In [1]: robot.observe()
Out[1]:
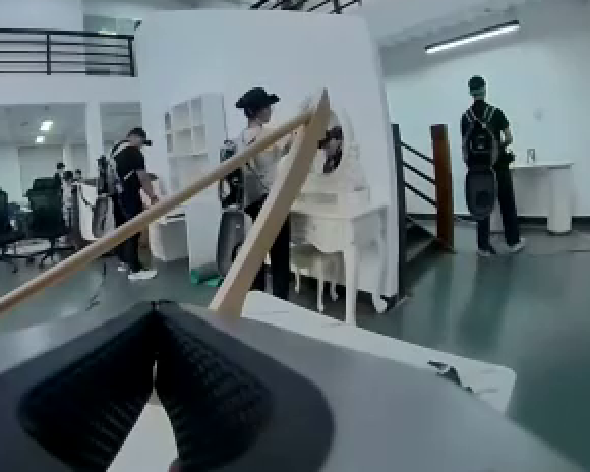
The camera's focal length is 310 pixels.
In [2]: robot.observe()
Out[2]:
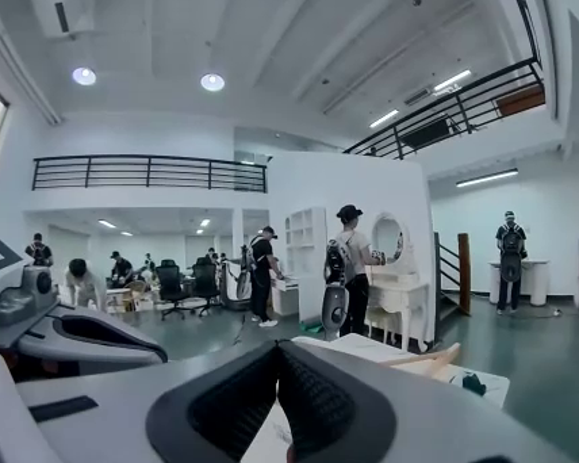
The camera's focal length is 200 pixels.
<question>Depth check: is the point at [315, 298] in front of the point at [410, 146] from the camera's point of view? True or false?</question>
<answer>true</answer>
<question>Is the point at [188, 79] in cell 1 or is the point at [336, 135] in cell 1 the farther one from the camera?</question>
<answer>the point at [188, 79] in cell 1</answer>
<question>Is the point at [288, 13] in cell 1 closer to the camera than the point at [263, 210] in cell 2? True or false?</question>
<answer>true</answer>
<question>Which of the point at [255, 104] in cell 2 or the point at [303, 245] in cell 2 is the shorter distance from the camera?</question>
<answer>the point at [303, 245] in cell 2</answer>
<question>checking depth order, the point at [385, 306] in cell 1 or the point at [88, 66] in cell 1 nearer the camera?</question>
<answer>the point at [385, 306] in cell 1</answer>
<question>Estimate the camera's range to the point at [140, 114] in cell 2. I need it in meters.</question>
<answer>about 3.78 m</answer>
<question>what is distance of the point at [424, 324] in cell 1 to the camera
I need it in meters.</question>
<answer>about 2.21 m</answer>
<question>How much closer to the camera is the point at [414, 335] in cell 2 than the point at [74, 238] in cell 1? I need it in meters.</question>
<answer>1.58 m</answer>
